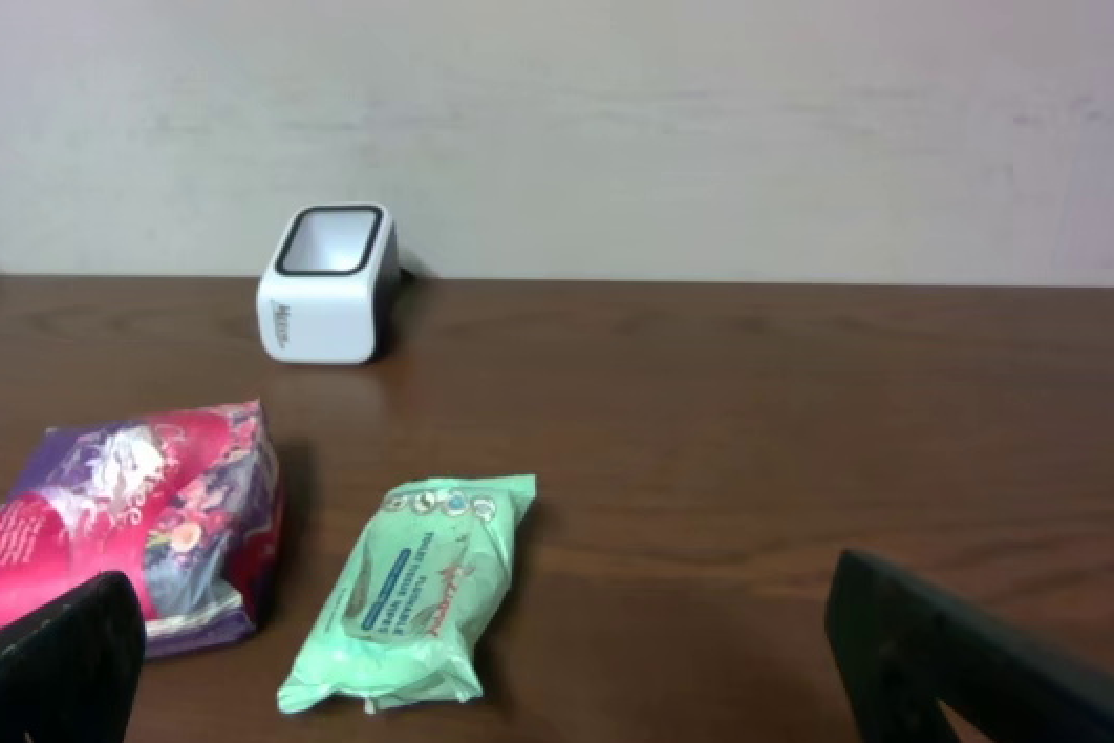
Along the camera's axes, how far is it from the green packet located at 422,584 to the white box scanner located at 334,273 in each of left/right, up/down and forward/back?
0.076 meters to the left, then 0.157 meters up, then 0.198 meters forward

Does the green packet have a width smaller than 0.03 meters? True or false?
false

